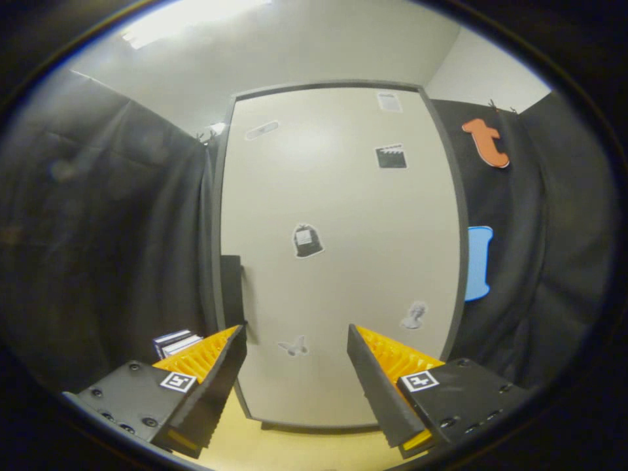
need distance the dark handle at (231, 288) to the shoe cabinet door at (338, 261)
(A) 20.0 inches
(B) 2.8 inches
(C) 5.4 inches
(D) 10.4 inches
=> (C)
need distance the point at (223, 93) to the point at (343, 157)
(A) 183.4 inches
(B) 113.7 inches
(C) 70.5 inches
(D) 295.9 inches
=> (C)
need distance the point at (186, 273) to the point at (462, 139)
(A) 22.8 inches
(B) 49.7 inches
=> (B)
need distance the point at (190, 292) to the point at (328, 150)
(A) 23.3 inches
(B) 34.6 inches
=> (B)
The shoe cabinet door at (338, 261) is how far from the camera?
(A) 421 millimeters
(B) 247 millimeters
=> (B)
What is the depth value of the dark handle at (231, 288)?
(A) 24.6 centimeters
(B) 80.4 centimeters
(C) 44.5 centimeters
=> (A)
